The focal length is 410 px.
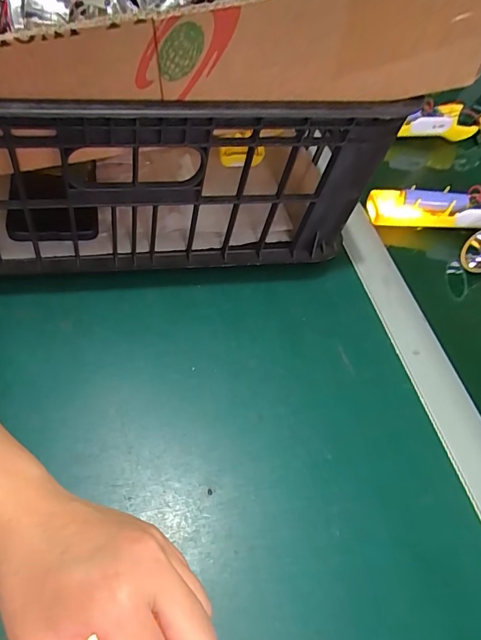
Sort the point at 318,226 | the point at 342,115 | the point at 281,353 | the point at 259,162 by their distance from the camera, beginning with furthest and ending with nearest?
the point at 259,162 → the point at 318,226 → the point at 281,353 → the point at 342,115

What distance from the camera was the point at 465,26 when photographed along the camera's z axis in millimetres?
306

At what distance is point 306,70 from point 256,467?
24.9 centimetres

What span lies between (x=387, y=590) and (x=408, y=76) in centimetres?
32.3

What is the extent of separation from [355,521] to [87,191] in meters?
0.293

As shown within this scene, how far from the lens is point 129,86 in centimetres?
26.4

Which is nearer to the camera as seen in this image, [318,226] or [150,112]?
[150,112]

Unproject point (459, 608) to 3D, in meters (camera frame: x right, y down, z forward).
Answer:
(0.131, 0.179, 0.256)

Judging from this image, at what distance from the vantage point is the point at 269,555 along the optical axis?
249 millimetres

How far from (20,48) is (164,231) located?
182 mm

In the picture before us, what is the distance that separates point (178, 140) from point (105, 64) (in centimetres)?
6.2

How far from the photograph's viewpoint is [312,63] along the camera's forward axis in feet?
0.929

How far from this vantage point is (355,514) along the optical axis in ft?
0.912

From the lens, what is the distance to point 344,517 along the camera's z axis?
0.275 metres

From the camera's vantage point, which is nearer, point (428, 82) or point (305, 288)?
point (428, 82)

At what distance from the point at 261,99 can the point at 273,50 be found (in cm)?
3.1

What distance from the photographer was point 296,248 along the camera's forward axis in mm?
403

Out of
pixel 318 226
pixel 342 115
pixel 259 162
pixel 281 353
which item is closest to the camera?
pixel 342 115

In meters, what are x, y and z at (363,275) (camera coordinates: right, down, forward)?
(0.110, -0.036, 0.437)

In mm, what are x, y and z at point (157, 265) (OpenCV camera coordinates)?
(-75, -44, 366)

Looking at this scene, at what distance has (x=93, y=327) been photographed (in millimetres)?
320

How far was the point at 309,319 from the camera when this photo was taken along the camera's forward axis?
0.380m

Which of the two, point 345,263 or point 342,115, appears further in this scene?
point 345,263
